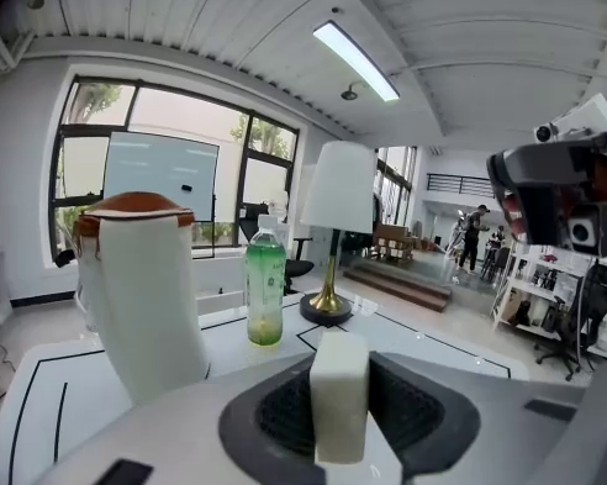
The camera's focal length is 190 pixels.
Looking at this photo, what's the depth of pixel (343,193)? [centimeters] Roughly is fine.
34
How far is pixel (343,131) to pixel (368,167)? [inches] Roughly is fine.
154
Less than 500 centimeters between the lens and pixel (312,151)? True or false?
True.
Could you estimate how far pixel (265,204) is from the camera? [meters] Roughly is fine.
3.31
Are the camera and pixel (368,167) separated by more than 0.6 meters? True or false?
False.
